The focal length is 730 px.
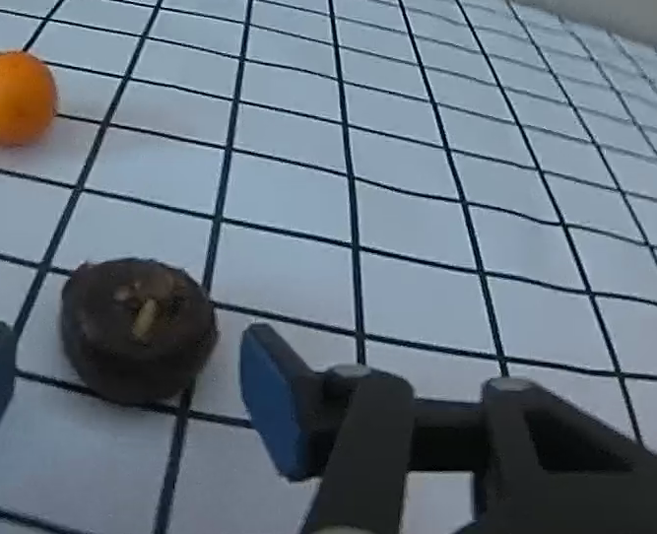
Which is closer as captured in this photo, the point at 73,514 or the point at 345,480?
the point at 345,480

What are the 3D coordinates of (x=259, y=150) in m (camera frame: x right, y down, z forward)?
(-0.026, -0.045, 0.279)

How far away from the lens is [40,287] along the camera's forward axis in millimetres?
196

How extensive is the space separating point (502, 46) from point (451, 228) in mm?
212

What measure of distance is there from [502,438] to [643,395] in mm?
175

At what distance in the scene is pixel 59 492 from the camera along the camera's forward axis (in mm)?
153

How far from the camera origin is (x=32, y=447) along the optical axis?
0.159m

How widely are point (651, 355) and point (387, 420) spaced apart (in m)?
0.199

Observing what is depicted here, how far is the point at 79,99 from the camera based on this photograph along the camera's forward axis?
273 millimetres

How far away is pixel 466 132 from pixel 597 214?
73mm

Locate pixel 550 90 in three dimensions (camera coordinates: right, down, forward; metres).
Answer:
(0.134, -0.097, 0.410)

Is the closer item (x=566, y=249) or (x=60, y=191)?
(x=60, y=191)

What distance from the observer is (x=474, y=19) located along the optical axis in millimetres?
467

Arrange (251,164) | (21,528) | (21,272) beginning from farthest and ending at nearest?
(251,164)
(21,272)
(21,528)

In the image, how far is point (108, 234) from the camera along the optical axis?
221mm

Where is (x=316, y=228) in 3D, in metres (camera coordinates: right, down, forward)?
(-0.004, -0.013, 0.253)

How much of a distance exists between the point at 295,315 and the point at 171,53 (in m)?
0.162

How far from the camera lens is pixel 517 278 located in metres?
0.264

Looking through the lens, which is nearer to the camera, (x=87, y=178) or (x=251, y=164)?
(x=87, y=178)

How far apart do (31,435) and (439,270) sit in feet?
0.484

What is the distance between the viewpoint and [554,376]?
9.06 inches

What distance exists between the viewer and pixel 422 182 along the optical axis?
0.969ft

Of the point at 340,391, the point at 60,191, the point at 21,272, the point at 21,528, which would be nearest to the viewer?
the point at 340,391
